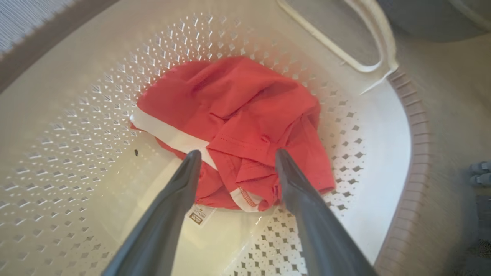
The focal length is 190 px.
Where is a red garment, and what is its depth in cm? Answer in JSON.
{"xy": [238, 99], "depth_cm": 19.8}
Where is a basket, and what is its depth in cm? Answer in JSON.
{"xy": [418, 126], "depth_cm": 12.6}
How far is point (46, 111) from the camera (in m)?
0.118
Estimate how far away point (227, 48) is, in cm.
19.8
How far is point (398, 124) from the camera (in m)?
0.136
